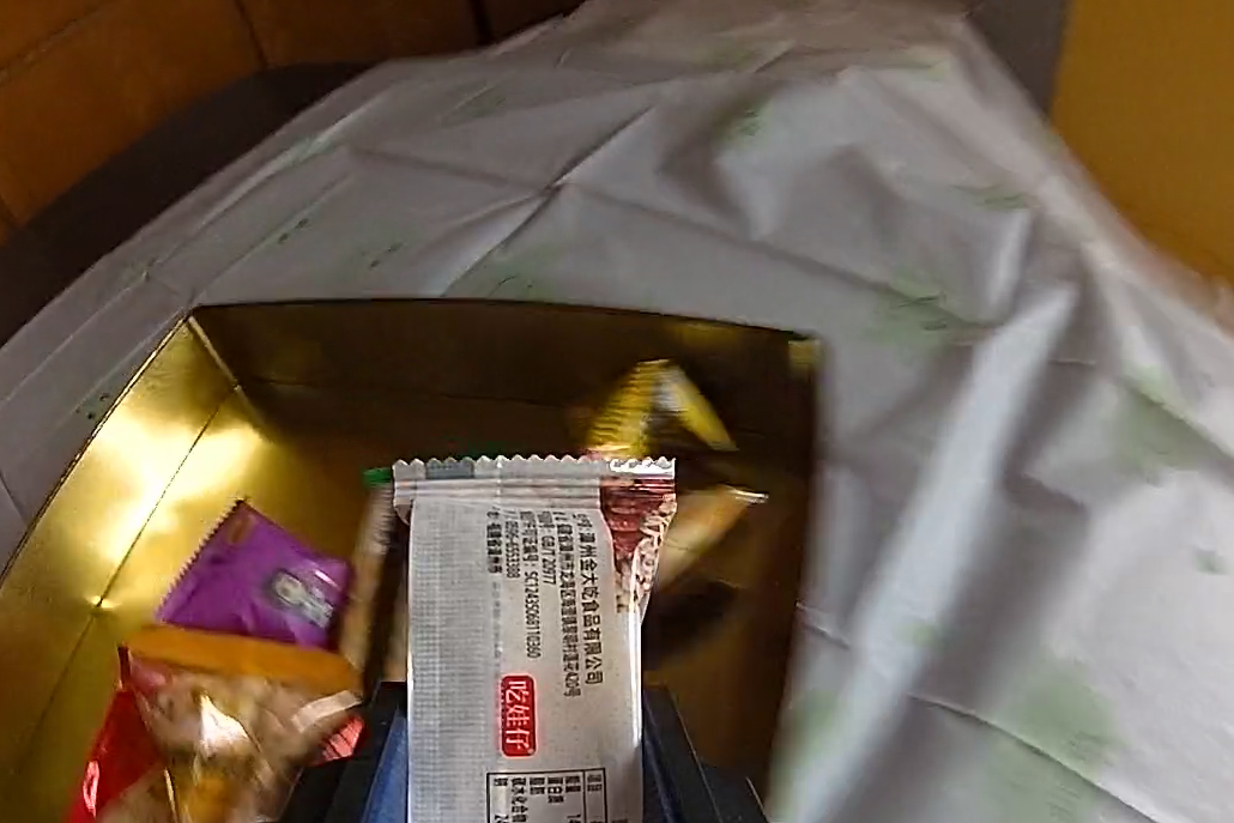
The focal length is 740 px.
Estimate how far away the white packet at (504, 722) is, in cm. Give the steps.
Actual size ≈ 3.6 cm
Endpoints: (402, 727), (643, 716)
Apparent size = √((643 − 402)² + (727 − 716)²) = 241 px
Depth = focal length × actual size / apparent size = 740 × 3.6 / 241 = 11.1 cm
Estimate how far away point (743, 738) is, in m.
0.202
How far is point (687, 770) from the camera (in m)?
0.097
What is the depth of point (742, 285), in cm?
31.1
